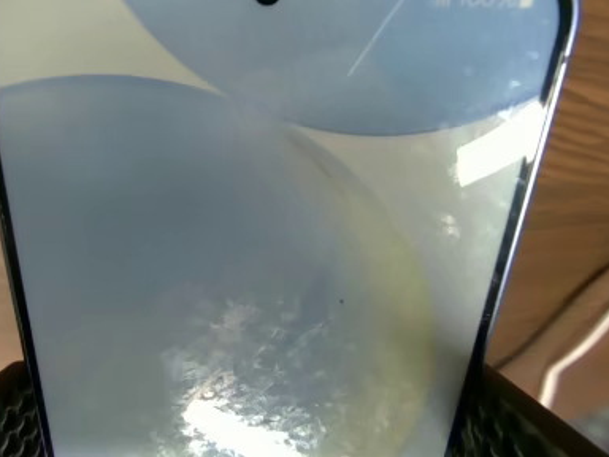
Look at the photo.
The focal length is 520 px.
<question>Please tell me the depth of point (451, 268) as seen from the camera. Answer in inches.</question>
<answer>3.1 inches</answer>
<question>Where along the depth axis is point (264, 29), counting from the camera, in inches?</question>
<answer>2.4 inches</answer>
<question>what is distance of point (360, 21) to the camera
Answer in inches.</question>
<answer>2.4 inches</answer>
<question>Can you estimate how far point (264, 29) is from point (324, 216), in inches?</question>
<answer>1.0 inches</answer>
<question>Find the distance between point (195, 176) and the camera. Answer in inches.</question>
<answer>2.7 inches</answer>
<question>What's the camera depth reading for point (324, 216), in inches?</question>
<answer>2.9 inches</answer>
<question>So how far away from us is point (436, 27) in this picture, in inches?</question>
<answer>2.5 inches</answer>
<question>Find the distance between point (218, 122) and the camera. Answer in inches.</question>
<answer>2.6 inches</answer>
